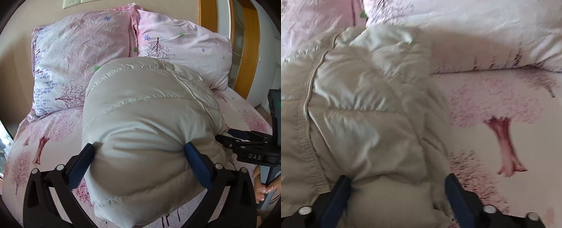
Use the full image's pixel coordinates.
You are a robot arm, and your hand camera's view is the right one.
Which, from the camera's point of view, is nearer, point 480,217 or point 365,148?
point 480,217

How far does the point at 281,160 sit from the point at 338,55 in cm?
12.0

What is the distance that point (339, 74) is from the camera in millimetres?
129

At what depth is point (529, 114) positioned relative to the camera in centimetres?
25.0

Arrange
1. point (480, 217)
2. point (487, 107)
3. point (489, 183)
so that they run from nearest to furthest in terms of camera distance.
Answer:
point (480, 217) → point (489, 183) → point (487, 107)

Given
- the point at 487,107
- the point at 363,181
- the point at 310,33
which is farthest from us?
the point at 310,33

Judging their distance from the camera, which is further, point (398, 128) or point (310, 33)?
point (310, 33)

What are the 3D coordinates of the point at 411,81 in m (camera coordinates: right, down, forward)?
(-0.008, -0.027, 0.137)

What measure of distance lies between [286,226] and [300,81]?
0.133 m

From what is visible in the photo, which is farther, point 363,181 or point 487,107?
point 487,107

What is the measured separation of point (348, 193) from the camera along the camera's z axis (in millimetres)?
89

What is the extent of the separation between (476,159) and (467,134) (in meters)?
0.044

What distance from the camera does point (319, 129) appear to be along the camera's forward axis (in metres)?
0.101

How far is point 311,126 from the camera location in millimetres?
102

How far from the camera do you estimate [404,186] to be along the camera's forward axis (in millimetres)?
96

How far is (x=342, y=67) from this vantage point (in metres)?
0.136

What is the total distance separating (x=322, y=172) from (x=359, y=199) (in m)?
0.032

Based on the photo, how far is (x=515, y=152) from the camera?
0.650ft

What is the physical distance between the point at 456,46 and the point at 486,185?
293mm

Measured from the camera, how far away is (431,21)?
334 millimetres

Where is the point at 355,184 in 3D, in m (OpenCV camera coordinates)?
(-0.043, 0.046, 0.095)

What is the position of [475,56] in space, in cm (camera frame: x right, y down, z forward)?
(12.6, -13.4, 34.9)

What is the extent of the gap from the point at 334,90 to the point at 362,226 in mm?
105
